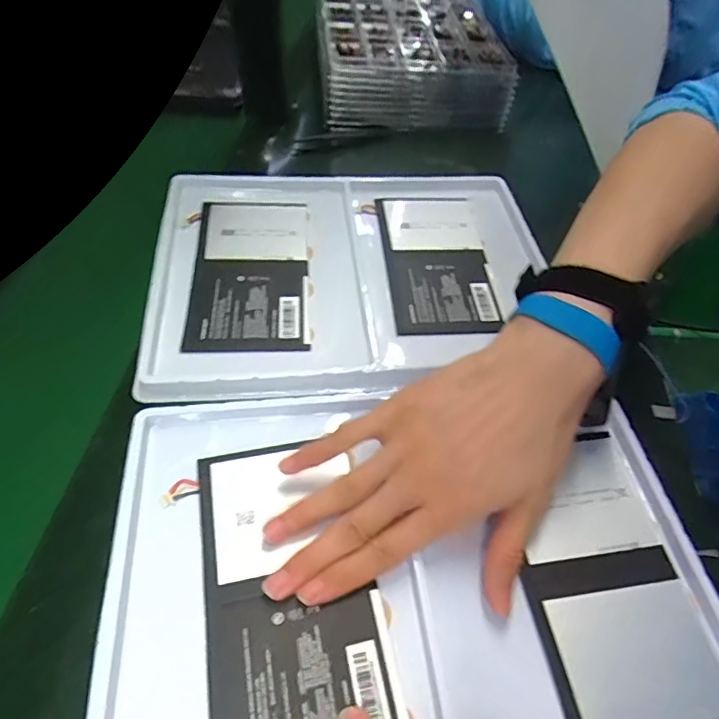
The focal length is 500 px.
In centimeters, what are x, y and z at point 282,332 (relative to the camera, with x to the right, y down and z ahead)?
(-5.6, -1.9, 36.9)

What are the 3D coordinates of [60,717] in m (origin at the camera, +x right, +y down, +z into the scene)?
(-0.136, 0.163, 0.224)

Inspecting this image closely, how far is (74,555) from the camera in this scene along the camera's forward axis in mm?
268

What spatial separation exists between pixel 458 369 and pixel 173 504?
180mm

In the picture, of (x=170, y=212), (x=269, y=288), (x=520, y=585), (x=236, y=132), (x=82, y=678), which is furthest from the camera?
(x=236, y=132)

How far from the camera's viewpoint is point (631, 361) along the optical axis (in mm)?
348

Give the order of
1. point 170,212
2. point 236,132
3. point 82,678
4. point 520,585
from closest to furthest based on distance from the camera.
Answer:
1. point 82,678
2. point 520,585
3. point 170,212
4. point 236,132

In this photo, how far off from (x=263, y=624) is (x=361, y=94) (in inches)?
20.17

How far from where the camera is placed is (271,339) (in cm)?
36.4

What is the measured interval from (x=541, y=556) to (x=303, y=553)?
137mm

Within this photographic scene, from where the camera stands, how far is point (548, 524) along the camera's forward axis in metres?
0.288

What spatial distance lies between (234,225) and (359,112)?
220mm

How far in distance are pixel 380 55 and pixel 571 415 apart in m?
0.461

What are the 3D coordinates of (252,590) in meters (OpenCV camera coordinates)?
(-0.057, 0.123, 0.260)

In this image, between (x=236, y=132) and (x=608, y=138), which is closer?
(x=608, y=138)

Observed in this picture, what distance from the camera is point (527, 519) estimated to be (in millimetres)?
259

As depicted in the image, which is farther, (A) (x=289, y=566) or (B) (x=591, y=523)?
(B) (x=591, y=523)

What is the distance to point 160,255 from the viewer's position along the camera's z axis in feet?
1.349

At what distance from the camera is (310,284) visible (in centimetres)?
40.5

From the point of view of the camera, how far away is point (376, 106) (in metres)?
0.549

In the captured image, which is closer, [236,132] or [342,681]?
[342,681]

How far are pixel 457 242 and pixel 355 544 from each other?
0.956 ft

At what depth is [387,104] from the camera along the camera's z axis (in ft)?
1.793
